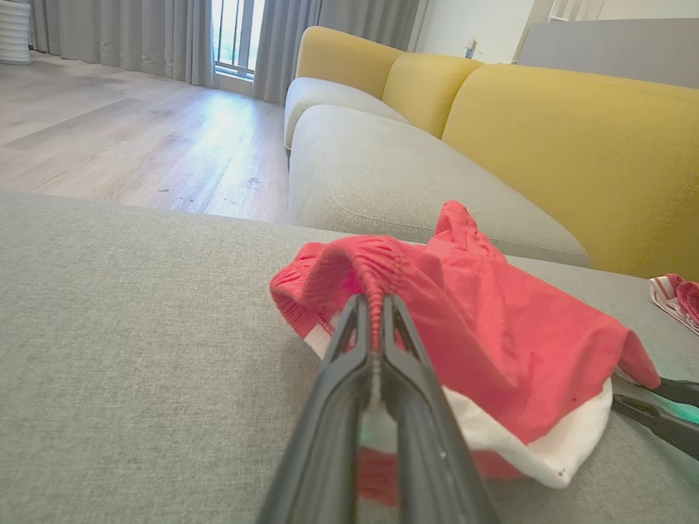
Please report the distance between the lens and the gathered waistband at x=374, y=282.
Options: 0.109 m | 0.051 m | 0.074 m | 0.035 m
0.109 m
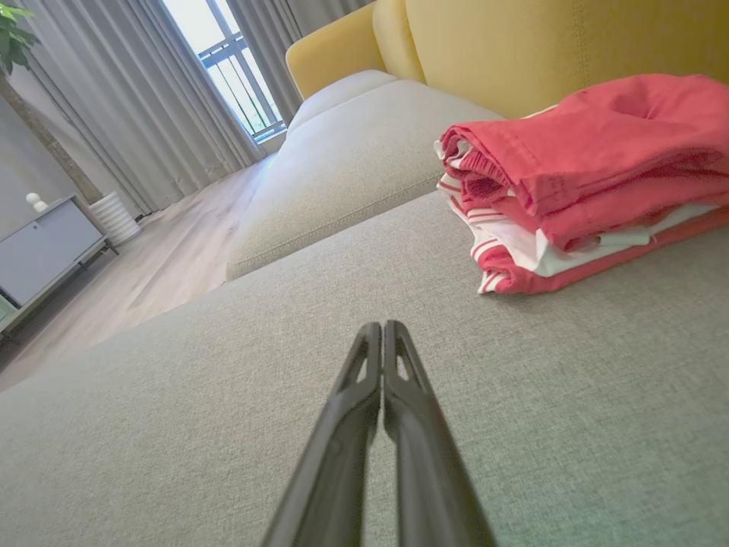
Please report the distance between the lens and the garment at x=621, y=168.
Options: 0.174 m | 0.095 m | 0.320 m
0.174 m
